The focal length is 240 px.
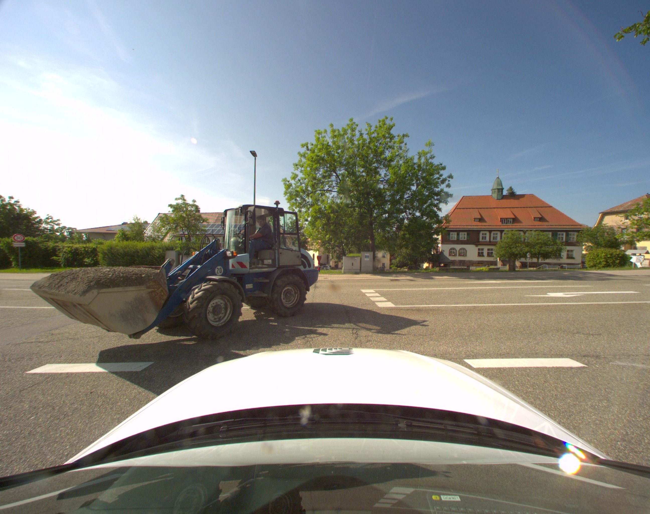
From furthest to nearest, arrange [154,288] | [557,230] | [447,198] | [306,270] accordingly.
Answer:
[557,230], [447,198], [306,270], [154,288]

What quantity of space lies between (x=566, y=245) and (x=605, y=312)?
61809 millimetres

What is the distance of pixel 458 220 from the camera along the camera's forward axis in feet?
188

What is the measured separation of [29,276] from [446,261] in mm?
55396

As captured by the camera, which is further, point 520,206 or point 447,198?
point 520,206

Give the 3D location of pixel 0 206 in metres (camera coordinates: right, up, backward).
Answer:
(-37.53, 5.50, -27.73)

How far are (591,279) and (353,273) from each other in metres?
13.0

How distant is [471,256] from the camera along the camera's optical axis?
183 ft

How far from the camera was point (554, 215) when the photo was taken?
53.1 meters

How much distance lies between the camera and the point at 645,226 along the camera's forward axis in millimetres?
22007

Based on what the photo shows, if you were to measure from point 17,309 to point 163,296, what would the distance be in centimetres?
725

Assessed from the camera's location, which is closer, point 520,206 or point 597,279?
point 597,279

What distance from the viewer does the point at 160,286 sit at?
11.9 ft

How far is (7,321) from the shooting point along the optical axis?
5.71 metres

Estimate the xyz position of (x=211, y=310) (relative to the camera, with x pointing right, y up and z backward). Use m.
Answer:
(-2.11, -0.97, -4.36)

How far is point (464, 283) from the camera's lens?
38.5 ft

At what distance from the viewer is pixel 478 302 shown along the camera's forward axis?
7534 mm

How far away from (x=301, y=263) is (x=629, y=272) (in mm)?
24029

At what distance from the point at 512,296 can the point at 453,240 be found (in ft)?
175

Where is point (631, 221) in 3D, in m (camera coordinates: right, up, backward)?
(25.46, 2.79, -20.52)

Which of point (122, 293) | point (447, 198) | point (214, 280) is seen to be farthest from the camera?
point (447, 198)

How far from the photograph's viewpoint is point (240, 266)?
5.64 m

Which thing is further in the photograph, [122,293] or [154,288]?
[154,288]
